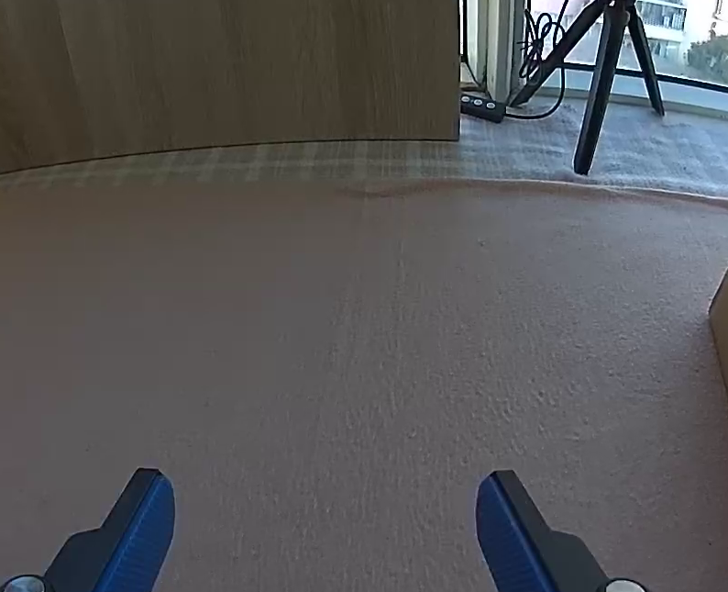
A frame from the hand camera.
Query: Can you tell how far the spot at pixel (464, 530) is from the camera, in centimeters?
Result: Approximately 25.5 centimetres
Query: Say the depth of the spot at pixel (502, 251). Give it in centimeters.
Result: Approximately 38.6 centimetres
Query: Okay, the spot at pixel (148, 458) versus the spot at pixel (55, 86): which one's closer to the camera?
Result: The spot at pixel (148, 458)
Query: Tell me how far into the scene the spot at pixel (96, 120) sits, measured from the camera. Give it in centimeters.
Result: Approximately 49.2 centimetres
Query: Depth to the spot at pixel (162, 140), please. Give it in centimeters.
Result: Approximately 50.5 centimetres
Query: If I drew a straight line from the spot at pixel (464, 530) to the spot at pixel (502, 251), how long would it be, in centimeters?
Result: Approximately 20.0 centimetres
Query: how far away is the spot at pixel (365, 72) from the camera in this shot
Give it in centimeters.
Result: Approximately 45.9 centimetres
Query: Can you estimate how far the spot at pixel (96, 120) is from the spot at pixel (365, 72), in centimeters?
Result: Approximately 26.3 centimetres
